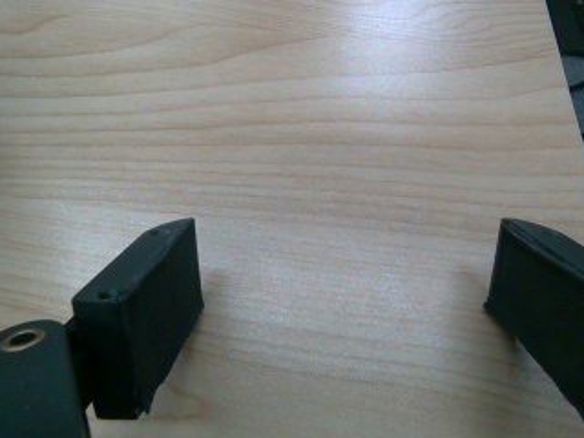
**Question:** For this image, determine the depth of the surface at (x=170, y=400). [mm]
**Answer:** 94

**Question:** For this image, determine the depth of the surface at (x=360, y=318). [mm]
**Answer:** 101

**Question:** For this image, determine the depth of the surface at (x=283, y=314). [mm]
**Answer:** 102

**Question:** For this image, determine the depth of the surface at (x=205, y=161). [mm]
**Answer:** 127

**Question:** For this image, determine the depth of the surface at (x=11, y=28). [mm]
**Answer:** 165

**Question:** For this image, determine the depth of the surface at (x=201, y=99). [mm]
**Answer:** 141

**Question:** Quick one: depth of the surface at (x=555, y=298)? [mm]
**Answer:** 68

